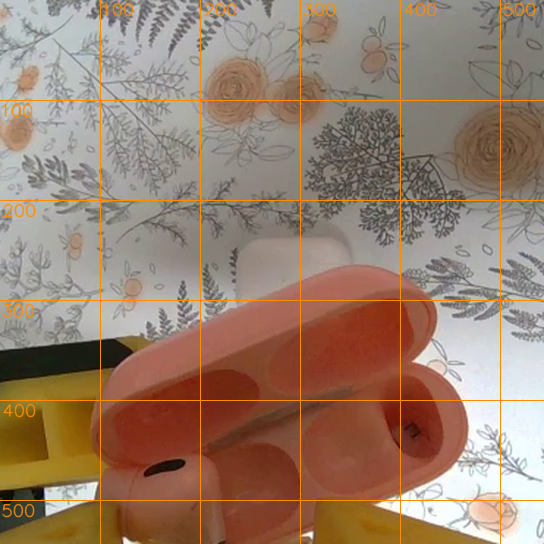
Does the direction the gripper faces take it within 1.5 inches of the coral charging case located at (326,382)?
Yes

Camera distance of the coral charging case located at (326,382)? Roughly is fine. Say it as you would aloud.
Four inches

